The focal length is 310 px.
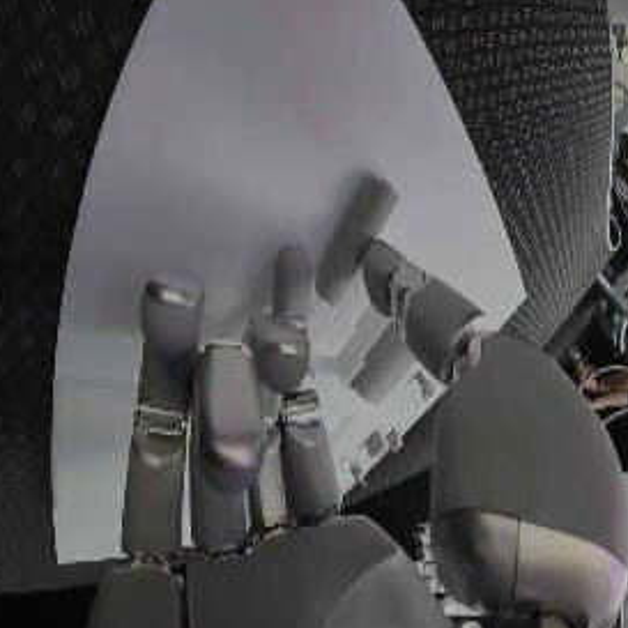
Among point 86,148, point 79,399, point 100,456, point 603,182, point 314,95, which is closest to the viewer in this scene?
point 86,148

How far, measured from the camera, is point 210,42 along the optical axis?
74mm

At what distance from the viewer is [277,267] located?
0.425 feet

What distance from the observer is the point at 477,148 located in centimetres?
14.6

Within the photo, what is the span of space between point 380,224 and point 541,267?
0.282 metres

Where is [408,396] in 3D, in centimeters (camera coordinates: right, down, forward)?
(9.5, 6.7, 29.8)

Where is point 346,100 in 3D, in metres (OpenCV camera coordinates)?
(0.011, -0.062, 0.102)

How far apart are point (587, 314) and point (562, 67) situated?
1329 mm

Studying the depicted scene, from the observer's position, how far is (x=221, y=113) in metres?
0.088

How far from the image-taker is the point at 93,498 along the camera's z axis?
171 millimetres

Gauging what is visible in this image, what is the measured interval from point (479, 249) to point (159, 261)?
0.198 m

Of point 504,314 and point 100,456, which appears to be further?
point 504,314

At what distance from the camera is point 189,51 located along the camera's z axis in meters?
0.073

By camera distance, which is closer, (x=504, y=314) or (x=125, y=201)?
(x=125, y=201)

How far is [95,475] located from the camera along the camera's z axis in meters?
0.160

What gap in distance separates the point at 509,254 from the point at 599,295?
4.090 ft

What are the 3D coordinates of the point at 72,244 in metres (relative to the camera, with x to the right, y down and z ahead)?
(-0.084, -0.020, 0.089)

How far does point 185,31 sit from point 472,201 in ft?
0.532

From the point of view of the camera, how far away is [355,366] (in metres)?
0.181

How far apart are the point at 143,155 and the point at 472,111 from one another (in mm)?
145

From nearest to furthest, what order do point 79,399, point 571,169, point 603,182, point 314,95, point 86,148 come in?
point 86,148 < point 314,95 < point 79,399 < point 571,169 < point 603,182

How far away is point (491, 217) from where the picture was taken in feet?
0.599

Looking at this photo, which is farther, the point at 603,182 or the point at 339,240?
the point at 603,182
